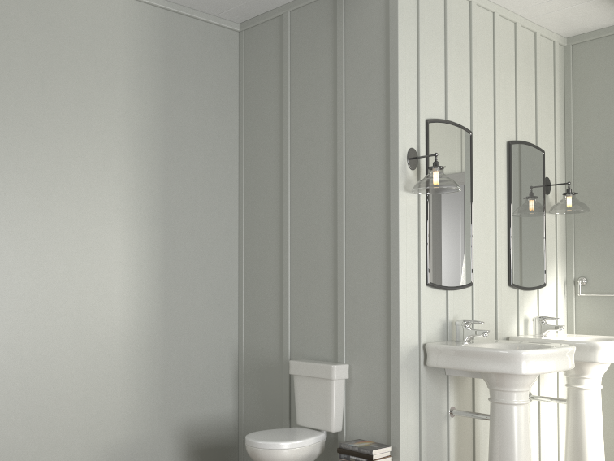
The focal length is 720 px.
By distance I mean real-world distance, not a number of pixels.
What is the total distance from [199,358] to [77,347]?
79 centimetres

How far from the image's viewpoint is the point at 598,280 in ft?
15.3

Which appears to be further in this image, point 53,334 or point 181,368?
point 181,368

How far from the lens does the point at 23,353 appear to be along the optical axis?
3.30m

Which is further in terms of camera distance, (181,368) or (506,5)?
(506,5)

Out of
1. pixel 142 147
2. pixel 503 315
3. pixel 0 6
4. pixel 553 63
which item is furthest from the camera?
pixel 553 63

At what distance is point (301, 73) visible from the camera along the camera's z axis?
4.06 metres

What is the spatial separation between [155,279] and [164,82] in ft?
3.62

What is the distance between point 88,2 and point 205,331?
1.89 m

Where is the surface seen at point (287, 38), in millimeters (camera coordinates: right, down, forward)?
(-112, -1082, 4136)

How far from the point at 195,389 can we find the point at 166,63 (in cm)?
185

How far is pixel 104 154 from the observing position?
370 centimetres

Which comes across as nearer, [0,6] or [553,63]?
[0,6]

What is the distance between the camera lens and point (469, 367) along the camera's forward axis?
3.41 metres

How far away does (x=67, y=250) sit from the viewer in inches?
138

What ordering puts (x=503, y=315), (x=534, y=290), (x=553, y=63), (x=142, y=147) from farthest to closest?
(x=553, y=63)
(x=534, y=290)
(x=503, y=315)
(x=142, y=147)

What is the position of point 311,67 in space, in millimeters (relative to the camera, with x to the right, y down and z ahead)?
(20, -891, 4007)

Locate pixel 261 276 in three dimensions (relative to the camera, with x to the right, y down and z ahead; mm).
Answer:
(-264, 271, 4186)

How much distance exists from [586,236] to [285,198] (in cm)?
199

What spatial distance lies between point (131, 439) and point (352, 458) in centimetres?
118

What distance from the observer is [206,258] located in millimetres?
4151

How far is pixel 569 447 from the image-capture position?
13.4ft

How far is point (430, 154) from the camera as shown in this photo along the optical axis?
3.74 m
